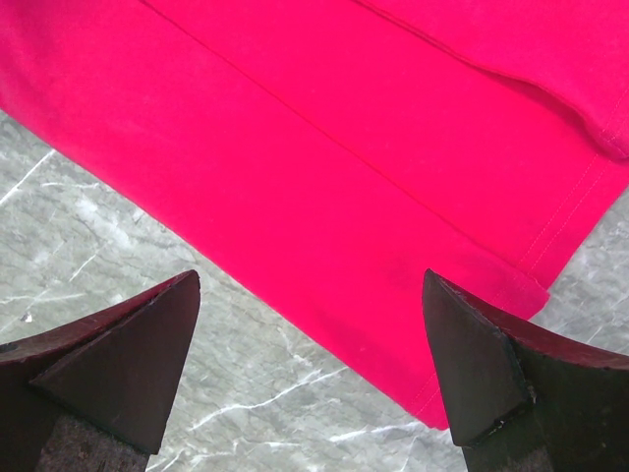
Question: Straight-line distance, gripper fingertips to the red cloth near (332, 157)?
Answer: about 10.7 cm

